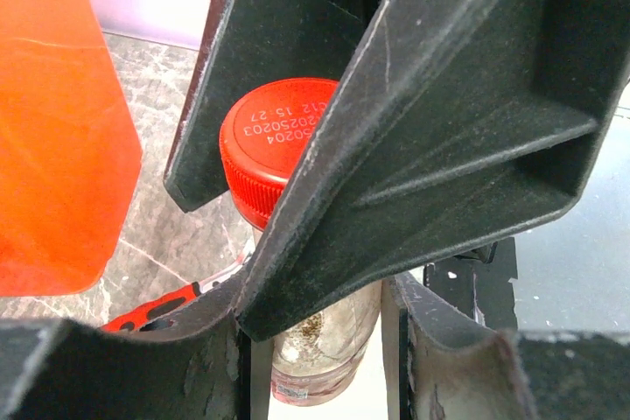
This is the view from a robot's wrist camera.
Is the gripper going to be short of the orange bin at pixel (59, 149) even after moving 7 centimetres in the direction it points? True or false?
Answer:
true
In this picture, the orange bin at pixel (59, 149) is left of the gripper or right?
Answer:
left
